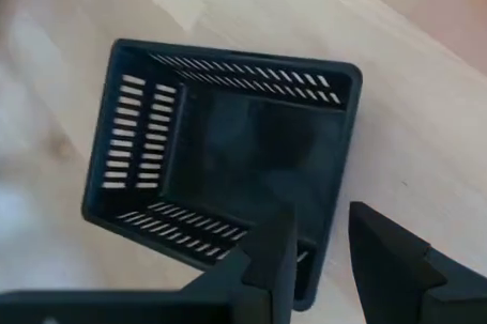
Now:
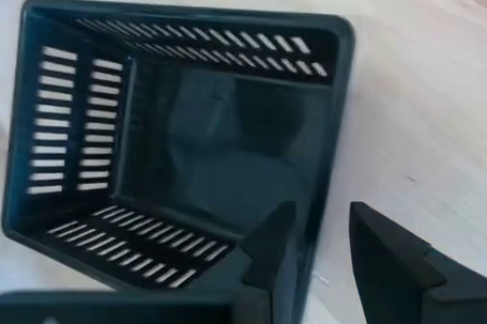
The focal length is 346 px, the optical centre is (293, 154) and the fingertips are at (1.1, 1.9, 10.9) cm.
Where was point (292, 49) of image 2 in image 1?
[316, 83]
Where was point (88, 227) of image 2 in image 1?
[146, 216]
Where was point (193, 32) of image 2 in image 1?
[242, 68]
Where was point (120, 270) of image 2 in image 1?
[178, 246]
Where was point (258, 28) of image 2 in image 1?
[292, 68]
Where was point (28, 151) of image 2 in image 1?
[106, 154]
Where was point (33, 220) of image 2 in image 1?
[106, 209]
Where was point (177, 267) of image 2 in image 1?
[219, 247]
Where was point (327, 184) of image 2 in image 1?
[338, 188]
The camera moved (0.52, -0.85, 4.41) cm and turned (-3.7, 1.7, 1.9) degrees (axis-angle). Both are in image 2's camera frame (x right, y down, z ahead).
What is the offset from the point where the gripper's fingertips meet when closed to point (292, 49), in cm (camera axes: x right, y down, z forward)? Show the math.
Match in image 1: (316, 83)
Lens distortion: small
Corrected for the turn = (316, 83) rotated by (3.7, -1.7, -1.9) degrees = (303, 59)
Shift in x = 303 - 292 = 11 px
Pixels from centre = 303 - 293 = 10 px
Depth = (focal length * move right - pixels from centre * move ahead) / shift = (346 * 0.52 - 10 * 4.41) / 11 = (179.92 - 44.1) / 11 = 135.82 / 11 = 12.3 cm
Right of the camera = (x - centre x) * depth / focal length = (292 - 293) * 12.3 / 346 = 0.0 cm
Down from the camera = (y - centre y) * depth / focal length = (49 - 154) * 12.3 / 346 = -3.7 cm
Offset = (right, down, depth) - fingertips = (0.0, -3.7, 12.3) - (1.1, 1.9, 10.9) = (-1.1, -5.6, 1.4) cm
Between the fingers? no
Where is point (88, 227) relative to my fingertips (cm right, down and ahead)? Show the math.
Match in image 1: (146, 216)
Lens distortion: small
Corrected for the turn = (146, 216) rotated by (3.7, -1.7, -1.9) degrees = (137, 199)
Shift in x = 137 - 88 = 49 px
Pixels from centre = 137 - 293 = -156 px
Depth = (focal length * move right - pixels from centre * move ahead) / shift = (346 * 0.52 - (-156) * 4.41) / 49 = (179.92 - (-687.96)) / 49 = 867.88 / 49 = 17.7 cm
Right of the camera = (x - centre x) * depth / focal length = (88 - 293) * 17.7 / 346 = -10.5 cm
Down from the camera = (y - centre y) * depth / focal length = (227 - 154) * 17.7 / 346 = 3.7 cm
Offset = (right, down, depth) - fingertips = (-10.5, 3.7, 17.7) - (1.1, 1.9, 10.9) = (-11.6, 1.8, 6.8) cm
Between the fingers? no
